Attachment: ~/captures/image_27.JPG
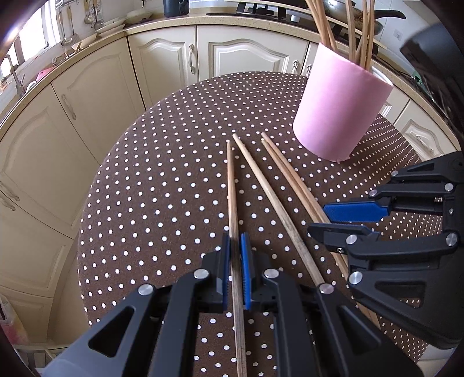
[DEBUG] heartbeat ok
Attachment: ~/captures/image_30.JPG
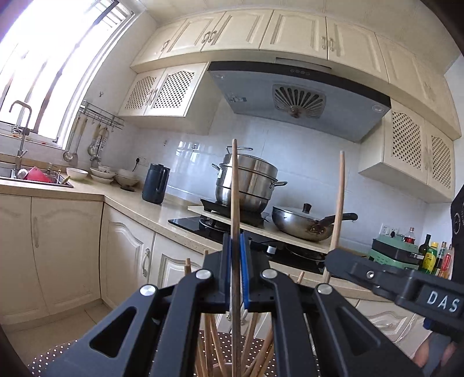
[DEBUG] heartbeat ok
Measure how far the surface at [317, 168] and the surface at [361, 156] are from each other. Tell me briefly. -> About 32.1 cm apart.
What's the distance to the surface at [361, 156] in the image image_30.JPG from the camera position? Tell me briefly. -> Roughly 91.3 cm.
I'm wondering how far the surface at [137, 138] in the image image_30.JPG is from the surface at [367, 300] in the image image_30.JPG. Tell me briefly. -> About 194.3 cm apart.
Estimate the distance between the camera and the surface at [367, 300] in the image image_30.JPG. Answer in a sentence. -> It's roughly 40.7 cm from the lens.
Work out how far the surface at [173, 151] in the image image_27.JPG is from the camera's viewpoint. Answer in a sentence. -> The surface at [173, 151] in the image image_27.JPG sits about 17.0 cm away.
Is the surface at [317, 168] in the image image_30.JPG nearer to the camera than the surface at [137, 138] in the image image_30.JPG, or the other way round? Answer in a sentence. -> The surface at [317, 168] in the image image_30.JPG is in front.
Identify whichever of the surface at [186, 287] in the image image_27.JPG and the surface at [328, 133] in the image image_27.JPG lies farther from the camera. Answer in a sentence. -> The surface at [328, 133] in the image image_27.JPG is more distant.
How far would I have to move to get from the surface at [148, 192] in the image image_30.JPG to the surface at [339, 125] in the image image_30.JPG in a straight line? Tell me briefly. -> Around 120.1 cm.
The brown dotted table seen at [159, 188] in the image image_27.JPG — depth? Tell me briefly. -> Close to 14.8 cm.
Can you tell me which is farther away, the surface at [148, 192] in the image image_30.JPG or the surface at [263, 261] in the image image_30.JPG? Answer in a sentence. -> The surface at [148, 192] in the image image_30.JPG, it's more distant.
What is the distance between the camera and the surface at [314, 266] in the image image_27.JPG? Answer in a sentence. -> It's about 11.9 cm away.
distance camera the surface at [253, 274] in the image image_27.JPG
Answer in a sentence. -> Its depth is about 7.8 cm.
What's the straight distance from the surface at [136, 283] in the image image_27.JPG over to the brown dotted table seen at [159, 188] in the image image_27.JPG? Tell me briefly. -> Straight line: 8.3 cm.
